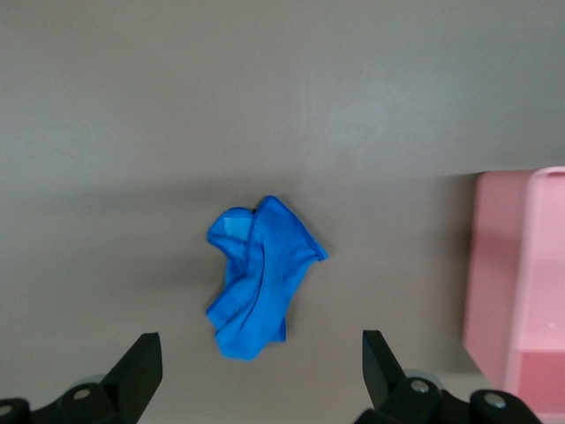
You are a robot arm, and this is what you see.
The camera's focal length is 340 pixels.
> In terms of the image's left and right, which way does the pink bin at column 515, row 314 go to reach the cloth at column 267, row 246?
Left.
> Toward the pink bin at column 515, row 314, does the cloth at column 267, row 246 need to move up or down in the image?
Down.
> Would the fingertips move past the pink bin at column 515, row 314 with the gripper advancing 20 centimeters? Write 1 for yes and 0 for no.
1
